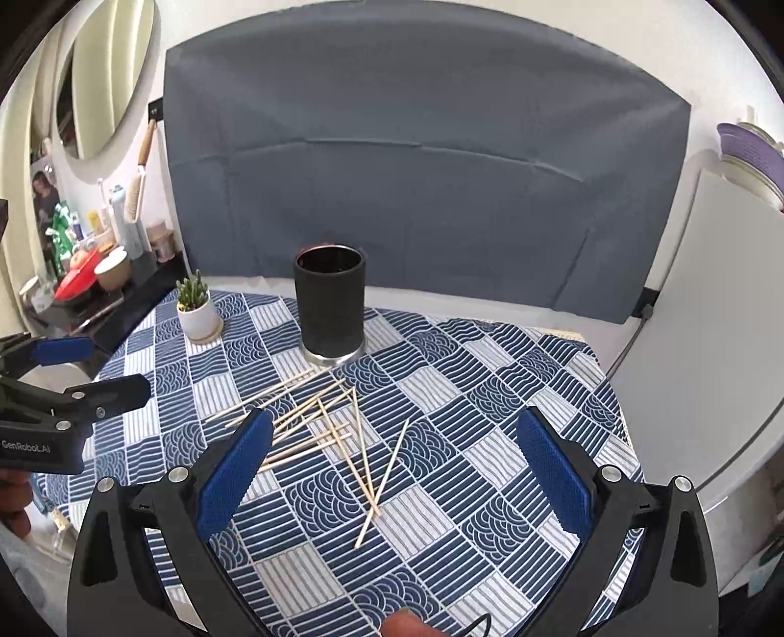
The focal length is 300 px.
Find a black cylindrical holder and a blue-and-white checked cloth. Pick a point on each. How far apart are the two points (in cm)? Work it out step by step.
Black cylindrical holder: pixel (344, 334), depth ~ 46.0 cm
Blue-and-white checked cloth: pixel (466, 538), depth ~ 27.6 cm
Gap across the image ~ 28.0 cm
Depth gap = 46.0 - 27.6 = 18.4 cm
Straight-line distance = sqrt(gap across the image**2 + depth gap**2) = sqrt(28.0**2 + 18.4**2) = 33.5 cm
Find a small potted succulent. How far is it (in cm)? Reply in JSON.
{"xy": [200, 319], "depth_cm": 46.0}
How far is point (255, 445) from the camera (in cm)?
9.5
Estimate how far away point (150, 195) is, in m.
0.546
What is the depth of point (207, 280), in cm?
69.3
